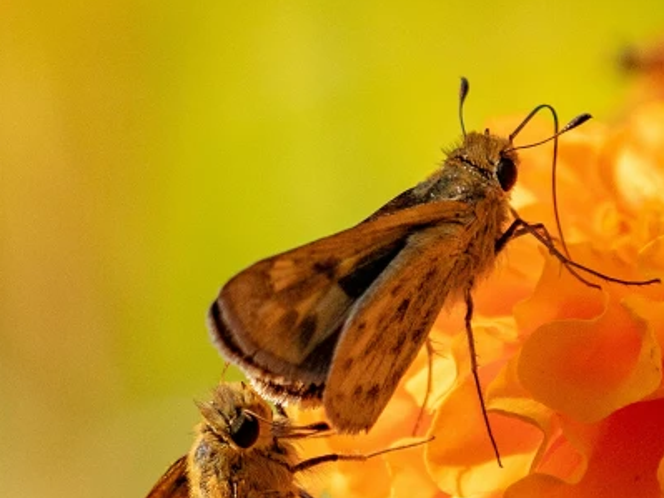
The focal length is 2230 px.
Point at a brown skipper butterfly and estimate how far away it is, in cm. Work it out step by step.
Position in the image: (380, 285)
Edges: (253, 382), (586, 119)
Size in pixels = √((586 − 253)² + (382 − 119)²) = 424 px
Actual size ≈ 2.0 cm
Distance = focal length × actual size ÷ size in pixels = 2230 × 2.0 ÷ 424 = 10.5 cm
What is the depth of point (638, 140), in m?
0.12
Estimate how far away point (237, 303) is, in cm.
10.2
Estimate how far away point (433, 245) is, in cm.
10.8
